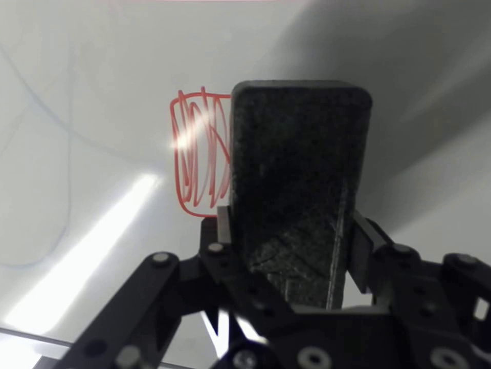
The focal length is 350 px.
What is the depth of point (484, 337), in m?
0.108
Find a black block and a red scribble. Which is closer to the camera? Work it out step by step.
Black block: at (300, 143), depth ≈ 13.5 cm
Red scribble: at (201, 153), depth ≈ 20.5 cm
Comparison: 13.5 < 20.5
Closer to the camera: black block
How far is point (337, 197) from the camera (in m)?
0.142
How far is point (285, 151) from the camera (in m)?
0.136
